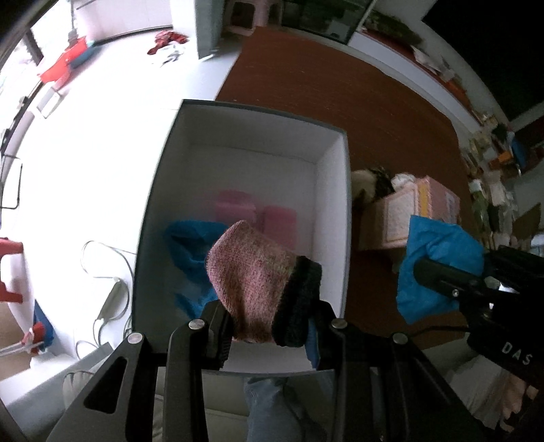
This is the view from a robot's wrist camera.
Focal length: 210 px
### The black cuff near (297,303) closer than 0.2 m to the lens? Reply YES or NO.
YES.

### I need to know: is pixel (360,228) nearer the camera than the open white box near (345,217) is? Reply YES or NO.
NO.

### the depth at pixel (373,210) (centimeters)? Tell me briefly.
Pixel (373,210) lies at roughly 28.0 cm from the camera.

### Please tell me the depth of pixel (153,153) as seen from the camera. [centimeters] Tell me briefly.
The distance between the lens and pixel (153,153) is 82.4 cm.

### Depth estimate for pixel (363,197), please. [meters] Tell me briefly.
The camera sees pixel (363,197) at a depth of 0.276 m.

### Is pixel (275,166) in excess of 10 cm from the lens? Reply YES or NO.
YES.

